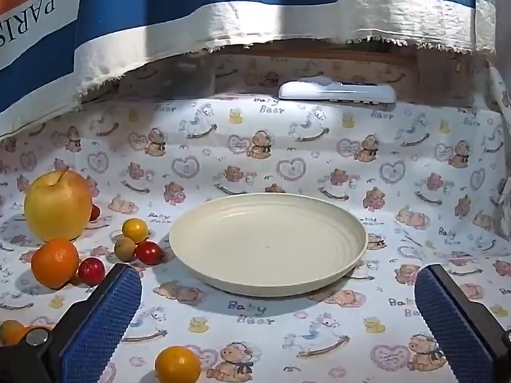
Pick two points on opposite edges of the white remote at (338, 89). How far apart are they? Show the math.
True size ≈ 14.1 cm
Edges: (280, 87), (394, 91)
Size in pixels = sqrt((394 - 280)^2 + (91 - 87)^2) = 114 px
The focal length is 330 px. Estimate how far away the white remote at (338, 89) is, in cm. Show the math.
Depth = focal length * true size / size in pixels = 330 * 14.1 / 114 = 40.8 cm
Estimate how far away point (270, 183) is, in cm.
42.0
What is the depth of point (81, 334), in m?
0.062
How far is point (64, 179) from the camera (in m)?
0.316
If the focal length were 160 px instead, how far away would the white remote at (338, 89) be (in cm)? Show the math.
Depth = focal length * true size / size in pixels = 160 * 14.1 / 114 = 19.8 cm
